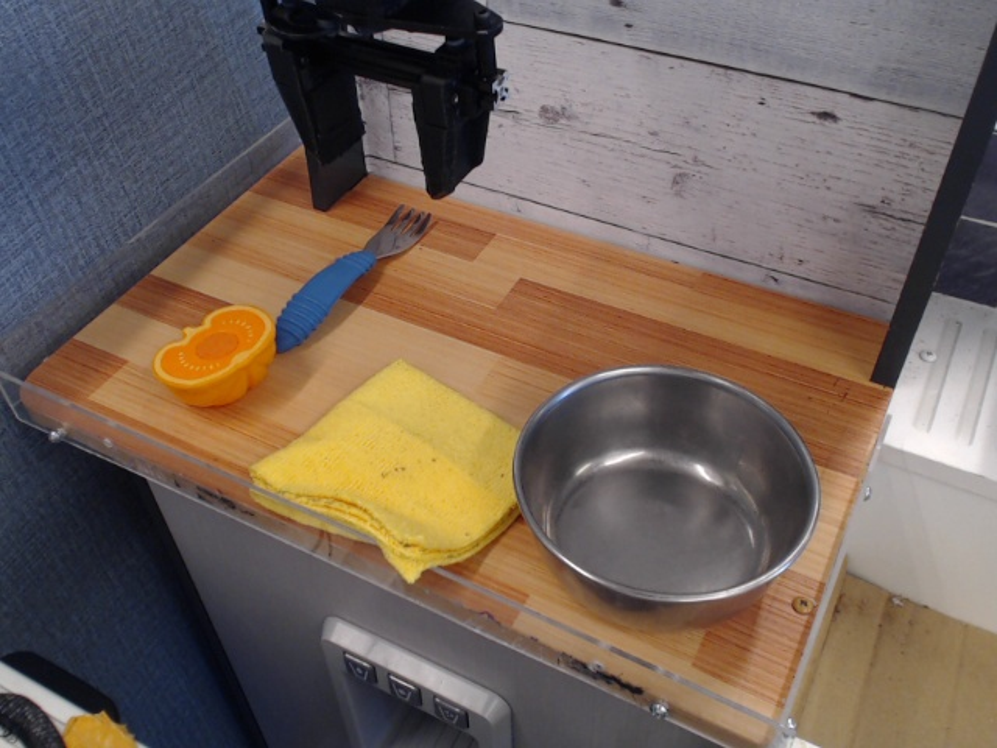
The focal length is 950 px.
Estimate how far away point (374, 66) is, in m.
0.325
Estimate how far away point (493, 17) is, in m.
0.295
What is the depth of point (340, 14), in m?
0.306
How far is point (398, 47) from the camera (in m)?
0.325
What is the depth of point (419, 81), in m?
0.307
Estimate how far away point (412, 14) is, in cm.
30.2
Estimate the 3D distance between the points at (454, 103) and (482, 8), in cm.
3.0
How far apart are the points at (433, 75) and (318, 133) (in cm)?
7.0
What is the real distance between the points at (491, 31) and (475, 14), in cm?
1.0
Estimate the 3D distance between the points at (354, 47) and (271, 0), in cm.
3.7
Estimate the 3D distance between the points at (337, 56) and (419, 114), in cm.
4.2
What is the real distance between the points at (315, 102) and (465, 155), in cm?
5.9
